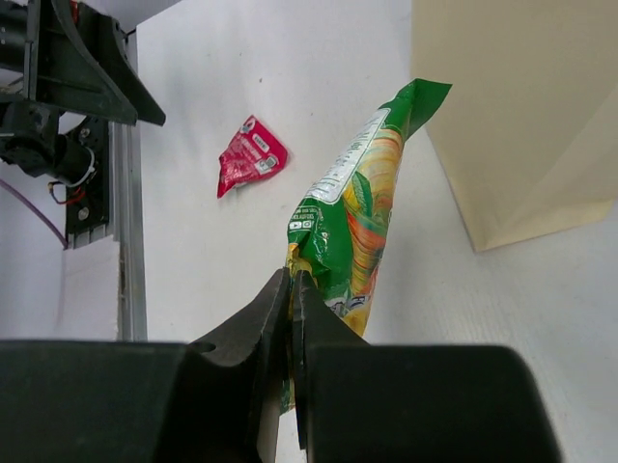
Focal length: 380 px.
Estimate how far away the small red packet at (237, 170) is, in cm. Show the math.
Real size ≈ 10.1 cm
Edge pixels: (217, 191), (274, 135)
Apparent size = √((274 − 217)² + (191 − 135)²) = 80 px
Depth = focal length × real size ÷ apparent size = 380 × 10.1 ÷ 80 = 48.0 cm
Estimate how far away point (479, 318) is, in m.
0.337
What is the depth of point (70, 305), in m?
0.518
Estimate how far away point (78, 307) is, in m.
0.510
